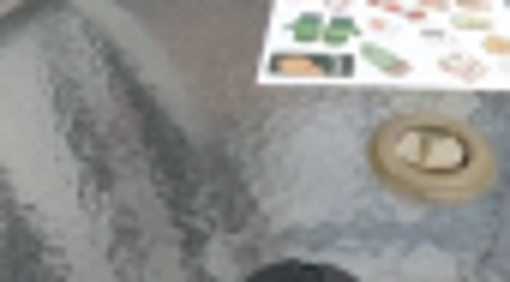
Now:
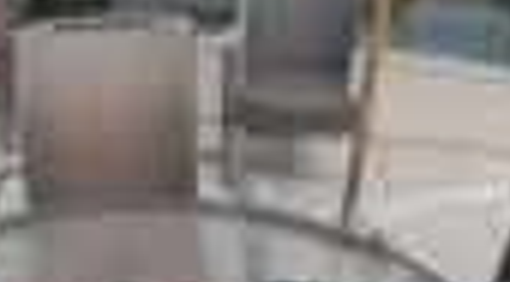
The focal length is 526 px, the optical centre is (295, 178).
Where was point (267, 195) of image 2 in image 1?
hidden
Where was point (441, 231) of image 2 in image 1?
hidden
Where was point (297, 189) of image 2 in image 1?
out of view
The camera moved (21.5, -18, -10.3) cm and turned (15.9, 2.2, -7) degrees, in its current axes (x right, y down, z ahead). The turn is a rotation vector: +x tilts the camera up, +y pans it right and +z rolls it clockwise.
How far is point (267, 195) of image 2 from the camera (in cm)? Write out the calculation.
In image 1: hidden, so can't triangulate
Depth by eye ≈ 234.3 cm
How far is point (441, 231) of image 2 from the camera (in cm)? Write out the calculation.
In image 1: hidden, so can't triangulate
Depth by eye ≈ 218.6 cm
